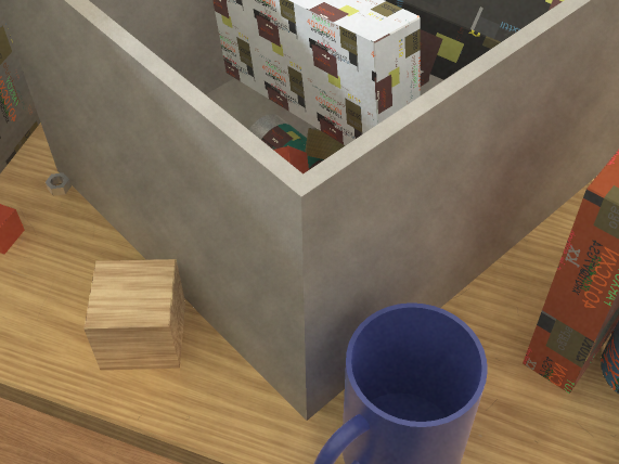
Q: distance the box at (313, 42) and the spot at (260, 130)
Options: 8.1 cm | 13.1 cm
A: 13.1 cm
Q: Which is closest to the camera between the spot at (17, 98) and the box at (313, 42)?
Options: the spot at (17, 98) | the box at (313, 42)
A: the box at (313, 42)
Q: How far does the spot at (106, 287) lie from the point of view of this shot?
Options: 177.2 cm | 55.3 cm | 99.0 cm
A: 55.3 cm
Q: distance from camera to the spot at (260, 130)?
Options: 65.8 cm | 33.1 cm
A: 65.8 cm
Q: Estimate depth: the spot at (436, 335).
Options: 49.5 cm | 74.3 cm | 32.9 cm | 111.6 cm
A: 49.5 cm
